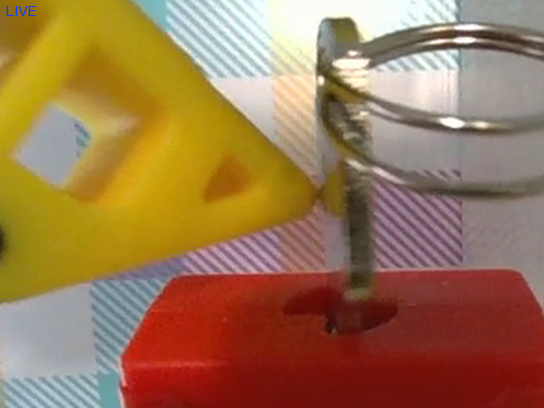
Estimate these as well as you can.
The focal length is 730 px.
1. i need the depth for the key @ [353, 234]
About 6.7 cm.
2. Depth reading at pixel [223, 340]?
I'd say 6.5 cm.
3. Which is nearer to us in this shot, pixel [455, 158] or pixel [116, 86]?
Pixel [116, 86] is nearer the lens.
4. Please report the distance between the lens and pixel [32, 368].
Depth: 68.6 cm.
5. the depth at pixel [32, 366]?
About 68.6 cm from the camera.
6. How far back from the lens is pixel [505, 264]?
I'd estimate 48.8 cm.
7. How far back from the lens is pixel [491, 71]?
Close to 52.5 cm.
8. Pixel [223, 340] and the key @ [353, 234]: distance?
They're about 1.5 cm apart.
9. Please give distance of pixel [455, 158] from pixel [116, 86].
It comes to 60.8 cm.
